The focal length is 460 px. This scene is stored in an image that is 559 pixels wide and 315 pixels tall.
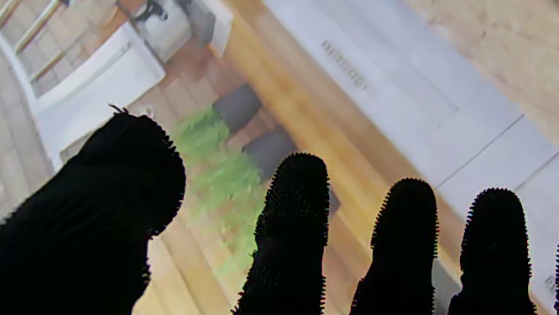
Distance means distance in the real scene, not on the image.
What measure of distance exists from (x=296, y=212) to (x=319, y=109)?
1.328ft

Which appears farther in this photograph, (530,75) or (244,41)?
(244,41)

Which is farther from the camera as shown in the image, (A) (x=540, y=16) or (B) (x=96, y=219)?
(A) (x=540, y=16)

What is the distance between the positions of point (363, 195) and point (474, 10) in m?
0.204

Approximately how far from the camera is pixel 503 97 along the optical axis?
0.437m

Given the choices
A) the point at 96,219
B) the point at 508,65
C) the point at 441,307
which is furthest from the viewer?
the point at 441,307

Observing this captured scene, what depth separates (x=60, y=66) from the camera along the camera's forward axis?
704mm

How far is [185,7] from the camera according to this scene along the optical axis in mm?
640

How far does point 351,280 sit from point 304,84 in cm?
23.2

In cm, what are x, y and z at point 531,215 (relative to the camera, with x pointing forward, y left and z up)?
(39.0, -23.2, -5.4)

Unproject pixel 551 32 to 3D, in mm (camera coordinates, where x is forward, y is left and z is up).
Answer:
(266, -172, 80)

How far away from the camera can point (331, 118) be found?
1.671 ft

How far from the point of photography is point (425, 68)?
0.481m

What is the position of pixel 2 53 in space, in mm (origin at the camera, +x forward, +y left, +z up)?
(756, 400, 153)

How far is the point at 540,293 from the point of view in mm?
366

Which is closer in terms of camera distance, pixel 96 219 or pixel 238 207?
pixel 96 219

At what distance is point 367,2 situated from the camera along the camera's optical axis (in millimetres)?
532

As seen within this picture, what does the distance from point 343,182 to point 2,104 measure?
519 millimetres

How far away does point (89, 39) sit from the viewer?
0.693 metres

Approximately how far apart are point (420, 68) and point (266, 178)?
0.676 feet

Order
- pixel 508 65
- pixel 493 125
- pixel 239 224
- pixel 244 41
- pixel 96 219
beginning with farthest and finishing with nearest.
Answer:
pixel 244 41 → pixel 239 224 → pixel 493 125 → pixel 508 65 → pixel 96 219

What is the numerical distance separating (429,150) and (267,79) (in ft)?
0.711

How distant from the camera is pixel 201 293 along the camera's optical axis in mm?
472
